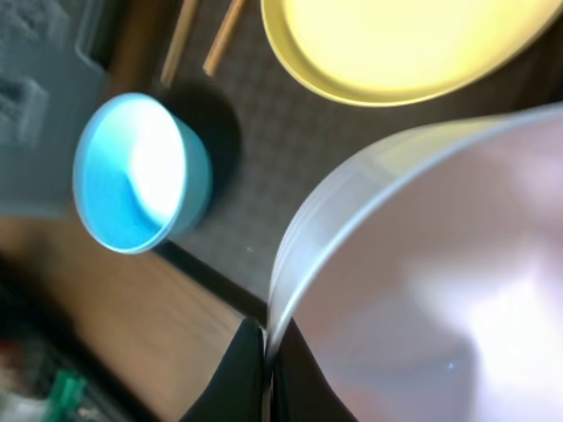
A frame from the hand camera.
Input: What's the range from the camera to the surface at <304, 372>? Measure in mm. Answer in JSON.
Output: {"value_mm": 67}
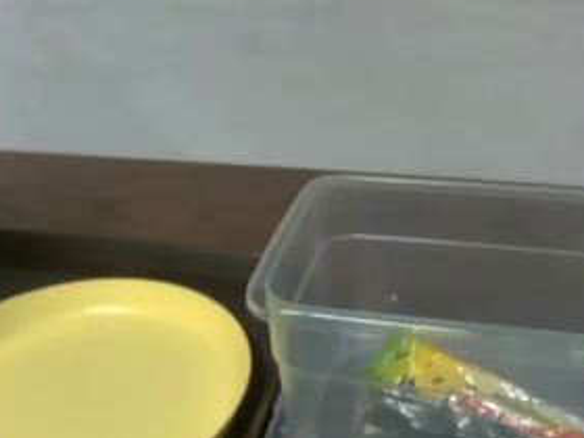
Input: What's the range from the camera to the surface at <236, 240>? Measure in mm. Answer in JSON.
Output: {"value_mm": 515}
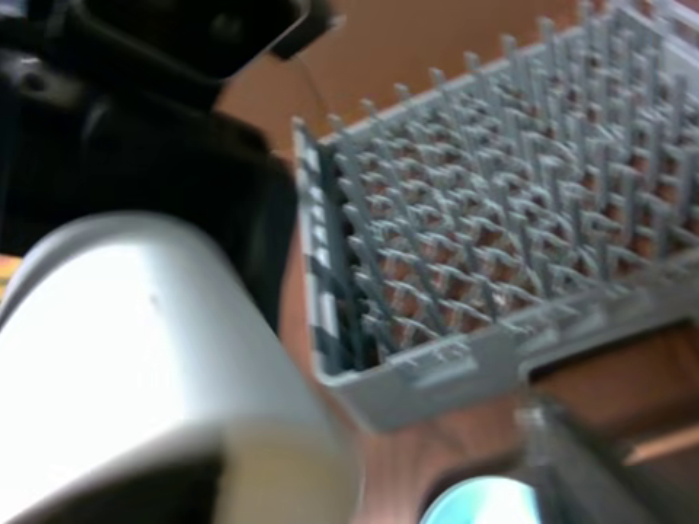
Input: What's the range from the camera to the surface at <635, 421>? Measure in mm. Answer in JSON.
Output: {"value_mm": 373}
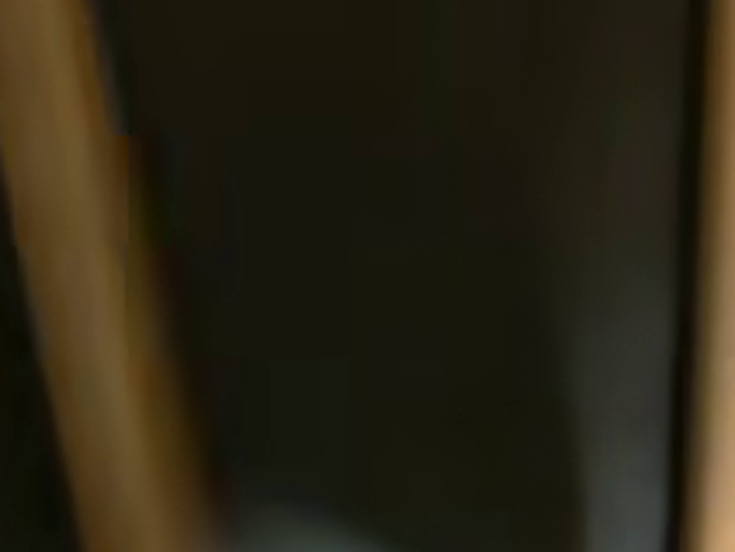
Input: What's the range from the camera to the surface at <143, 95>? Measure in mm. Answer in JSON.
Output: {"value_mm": 88}
